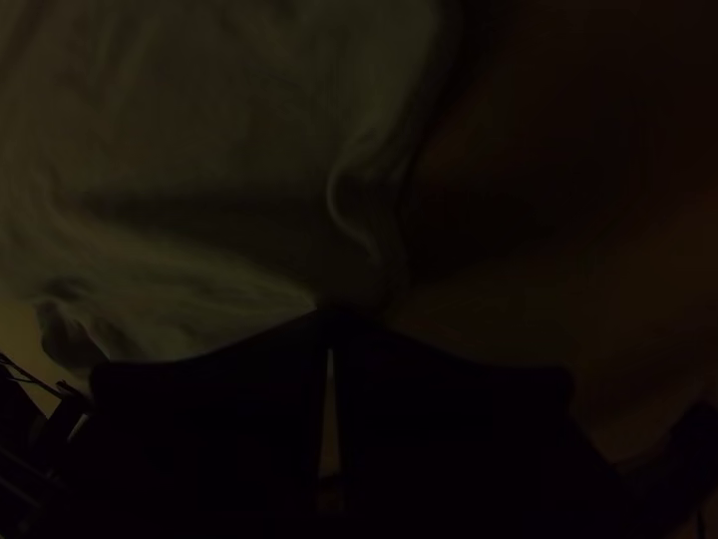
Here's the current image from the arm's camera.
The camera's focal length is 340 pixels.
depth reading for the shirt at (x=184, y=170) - 9.1 cm
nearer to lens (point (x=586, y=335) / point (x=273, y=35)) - point (x=273, y=35)
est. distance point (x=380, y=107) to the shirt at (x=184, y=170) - 6.1 cm
